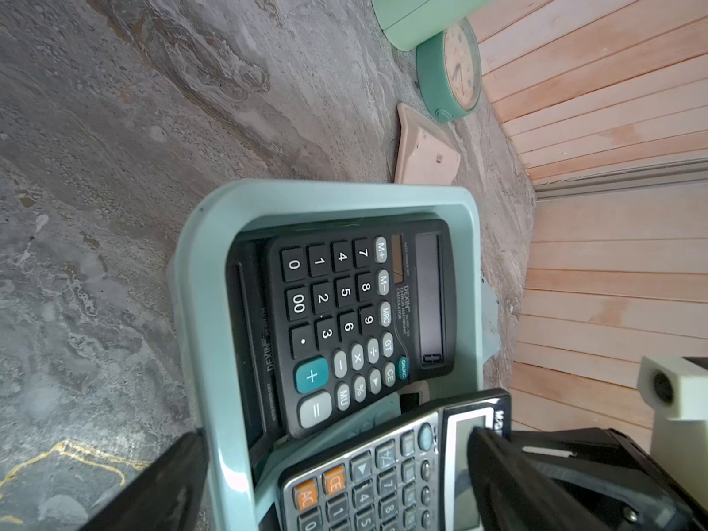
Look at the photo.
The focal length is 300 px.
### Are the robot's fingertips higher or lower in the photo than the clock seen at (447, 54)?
lower

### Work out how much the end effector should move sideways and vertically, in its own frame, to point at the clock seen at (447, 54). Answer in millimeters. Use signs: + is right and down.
(142, -150)

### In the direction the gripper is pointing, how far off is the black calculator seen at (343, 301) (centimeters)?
9.6

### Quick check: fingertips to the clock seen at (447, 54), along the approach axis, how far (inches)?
15.7

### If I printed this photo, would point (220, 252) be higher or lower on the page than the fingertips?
higher

